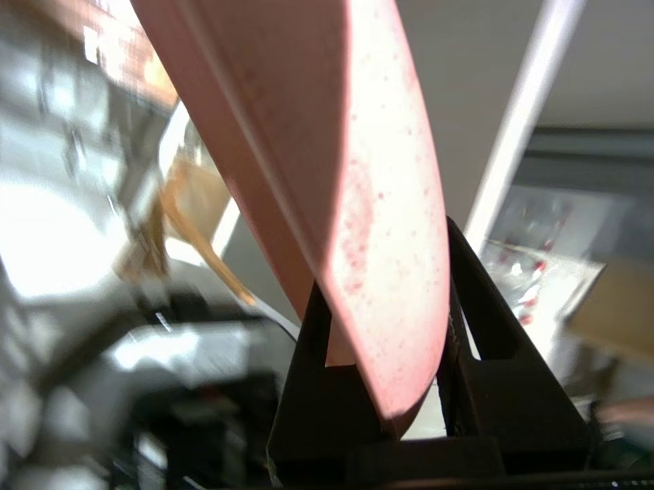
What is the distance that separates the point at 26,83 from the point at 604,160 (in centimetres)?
66.8

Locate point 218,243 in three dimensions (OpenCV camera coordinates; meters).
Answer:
(-0.101, -0.002, 0.428)

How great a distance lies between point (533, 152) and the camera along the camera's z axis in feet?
2.293

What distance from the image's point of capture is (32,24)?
0.335 metres

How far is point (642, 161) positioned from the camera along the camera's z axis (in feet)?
1.812

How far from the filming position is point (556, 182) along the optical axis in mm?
652

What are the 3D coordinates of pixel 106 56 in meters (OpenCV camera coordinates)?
(-0.169, -0.146, 0.357)

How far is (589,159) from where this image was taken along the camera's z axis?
617 mm

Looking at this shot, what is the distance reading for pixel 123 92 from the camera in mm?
379

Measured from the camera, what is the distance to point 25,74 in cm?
36.4

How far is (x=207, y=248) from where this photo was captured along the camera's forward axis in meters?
0.420

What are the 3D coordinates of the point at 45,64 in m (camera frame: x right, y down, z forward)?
(-0.215, -0.138, 0.359)

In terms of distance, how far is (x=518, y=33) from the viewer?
0.295 meters
